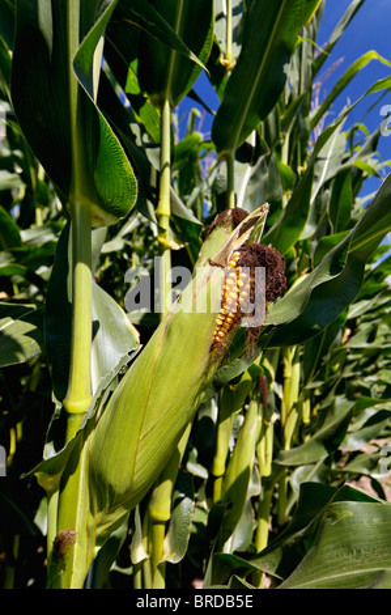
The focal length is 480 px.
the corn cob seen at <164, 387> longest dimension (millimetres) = 260
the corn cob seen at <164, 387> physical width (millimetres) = 56
